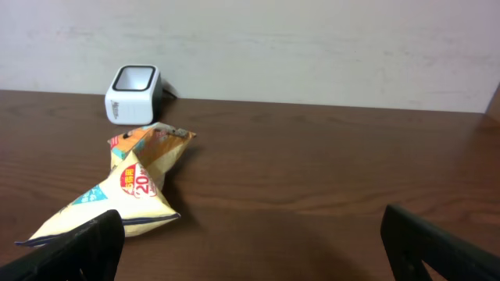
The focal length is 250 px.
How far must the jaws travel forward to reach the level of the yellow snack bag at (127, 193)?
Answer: 4.5 in
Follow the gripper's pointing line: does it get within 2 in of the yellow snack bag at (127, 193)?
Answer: No
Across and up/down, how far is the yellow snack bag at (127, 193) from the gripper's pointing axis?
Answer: Left by 4.3 in and down by 2.7 in
